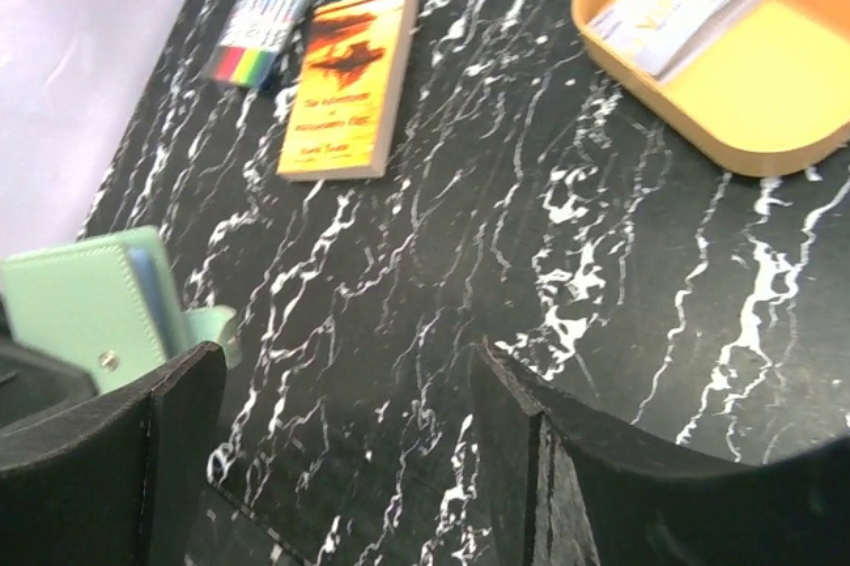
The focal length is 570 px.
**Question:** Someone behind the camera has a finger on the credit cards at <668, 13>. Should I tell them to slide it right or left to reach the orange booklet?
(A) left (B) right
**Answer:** (A)

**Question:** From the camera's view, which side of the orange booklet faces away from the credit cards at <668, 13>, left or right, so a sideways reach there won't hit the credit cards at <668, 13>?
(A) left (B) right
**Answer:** (A)

